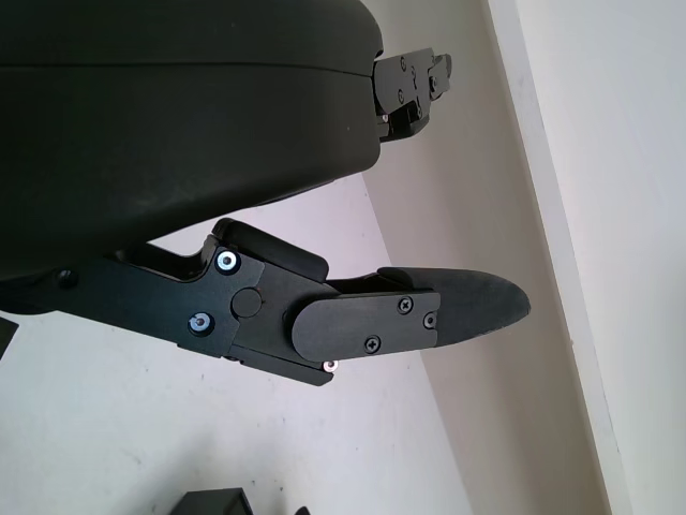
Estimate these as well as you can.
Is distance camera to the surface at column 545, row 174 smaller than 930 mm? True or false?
true
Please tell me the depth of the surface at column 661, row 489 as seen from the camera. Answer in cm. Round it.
52
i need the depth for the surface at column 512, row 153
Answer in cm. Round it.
46
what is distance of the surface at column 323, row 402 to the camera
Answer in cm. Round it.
32
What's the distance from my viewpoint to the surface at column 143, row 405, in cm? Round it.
20
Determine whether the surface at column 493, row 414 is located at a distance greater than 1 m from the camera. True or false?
false
